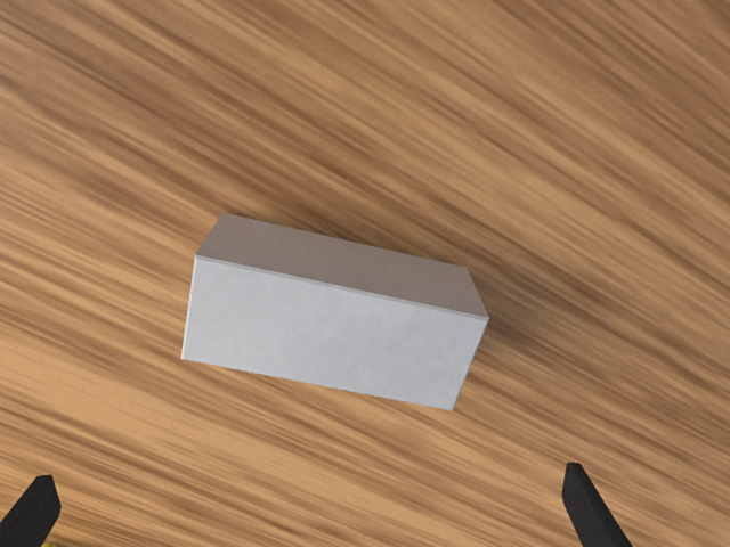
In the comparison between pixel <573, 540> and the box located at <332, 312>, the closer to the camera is the box located at <332, 312>.
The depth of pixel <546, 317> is 20.7 cm.
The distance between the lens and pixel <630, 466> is 23.9 cm.
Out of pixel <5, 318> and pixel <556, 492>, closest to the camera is pixel <5, 318>.
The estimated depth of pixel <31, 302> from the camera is 19.9 cm.
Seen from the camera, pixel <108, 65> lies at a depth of 16.7 cm.
